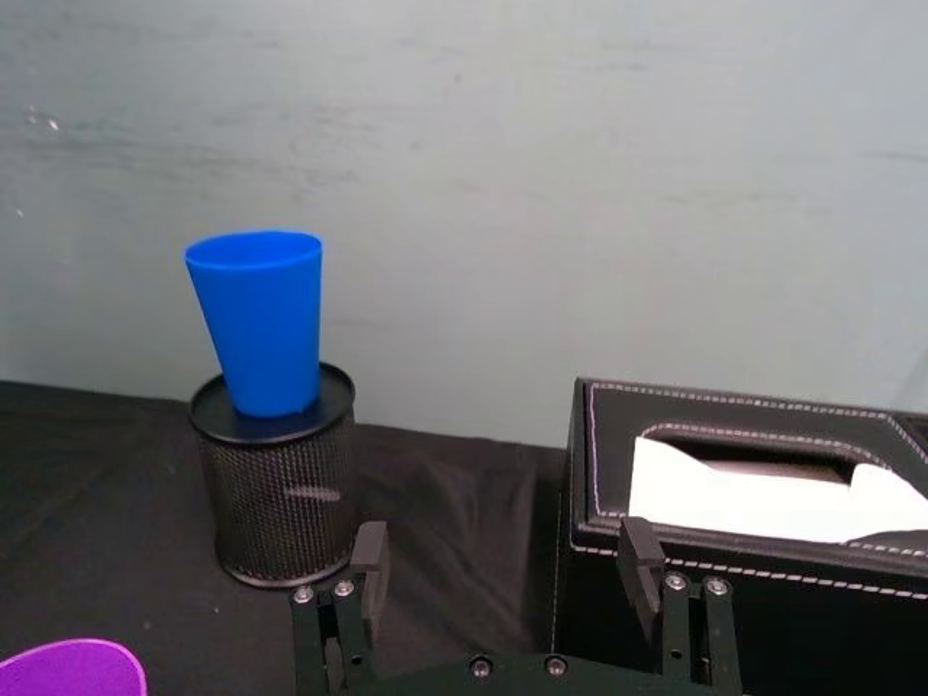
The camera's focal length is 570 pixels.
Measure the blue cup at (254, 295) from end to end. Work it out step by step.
Physical size ≈ 9.5 cm
Opposite edges: (254, 231), (254, 415)
Size in the image = 415 - 231 = 184 px
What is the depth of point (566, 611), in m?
0.24
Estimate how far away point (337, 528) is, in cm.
31.2
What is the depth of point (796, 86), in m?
0.56
